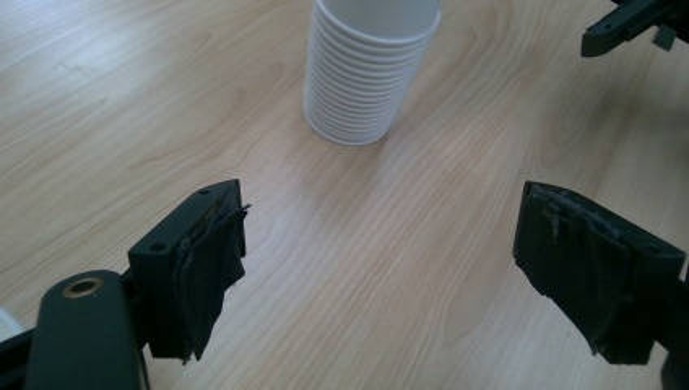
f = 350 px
Q: Where along the depth axis is the surface at column 2, row 135, counting from the camera?
A: 0.224 m.
Q: is the surface at column 134, row 169 more distant from the lens than the surface at column 182, row 306
A: Yes.
Q: Tell me how far into the scene the surface at column 281, row 333 sits, measured from the camera.
A: 0.198 m.
Q: How far does the camera sit from the surface at column 610, row 43?
A: 0.200 m.
